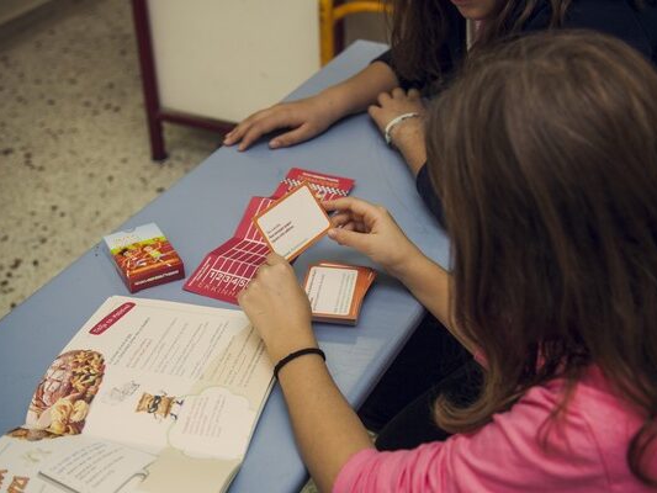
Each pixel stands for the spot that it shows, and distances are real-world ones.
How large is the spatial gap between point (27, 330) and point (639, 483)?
0.72 meters

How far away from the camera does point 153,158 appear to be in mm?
2599

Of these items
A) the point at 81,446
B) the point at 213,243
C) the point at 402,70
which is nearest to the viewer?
the point at 81,446

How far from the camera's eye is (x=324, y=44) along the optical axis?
2158mm

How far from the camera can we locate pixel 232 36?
2.30 meters

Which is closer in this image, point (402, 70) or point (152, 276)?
point (152, 276)

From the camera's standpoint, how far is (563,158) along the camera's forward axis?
59 cm

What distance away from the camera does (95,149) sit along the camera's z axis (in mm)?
2644

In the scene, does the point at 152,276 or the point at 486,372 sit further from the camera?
the point at 152,276

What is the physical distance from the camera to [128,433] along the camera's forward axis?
78 cm

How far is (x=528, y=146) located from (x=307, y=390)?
36 centimetres

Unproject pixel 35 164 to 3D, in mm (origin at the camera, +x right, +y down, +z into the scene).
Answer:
(-1044, -292, 2548)

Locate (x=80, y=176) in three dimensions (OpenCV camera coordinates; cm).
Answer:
(-86, -24, 249)

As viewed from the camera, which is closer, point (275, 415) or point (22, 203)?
point (275, 415)

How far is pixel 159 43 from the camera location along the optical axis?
237cm

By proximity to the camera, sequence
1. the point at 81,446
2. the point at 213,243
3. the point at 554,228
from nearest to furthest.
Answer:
the point at 554,228 < the point at 81,446 < the point at 213,243

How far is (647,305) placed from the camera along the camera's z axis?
62 cm

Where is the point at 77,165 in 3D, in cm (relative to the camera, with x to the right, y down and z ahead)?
(-89, -29, 255)

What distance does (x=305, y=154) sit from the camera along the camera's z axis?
1.28 m

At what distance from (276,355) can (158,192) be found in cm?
168

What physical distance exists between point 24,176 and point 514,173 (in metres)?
2.24

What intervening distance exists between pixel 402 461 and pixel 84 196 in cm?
194

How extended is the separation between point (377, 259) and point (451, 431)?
11.9 inches
